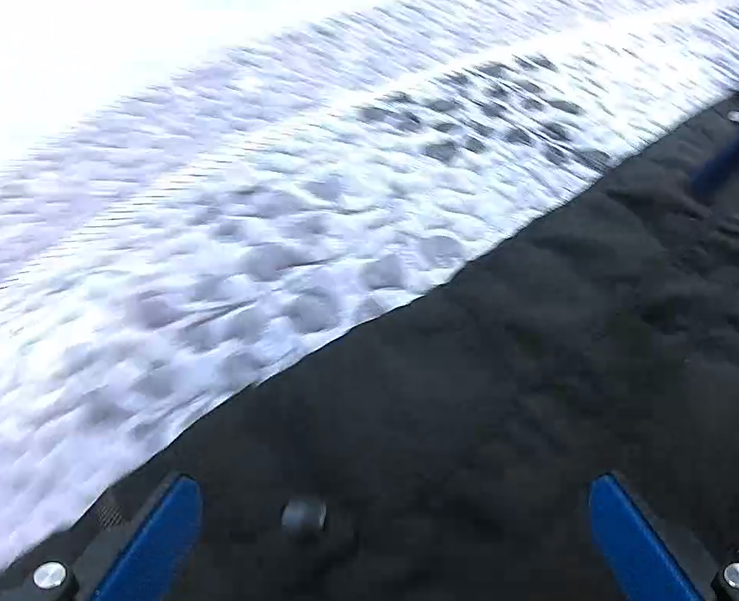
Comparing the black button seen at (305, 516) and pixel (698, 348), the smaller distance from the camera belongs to the black button seen at (305, 516).
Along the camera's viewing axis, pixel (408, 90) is 0.342 m out.
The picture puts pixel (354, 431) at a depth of 0.181 m.
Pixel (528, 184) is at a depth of 0.290 m.
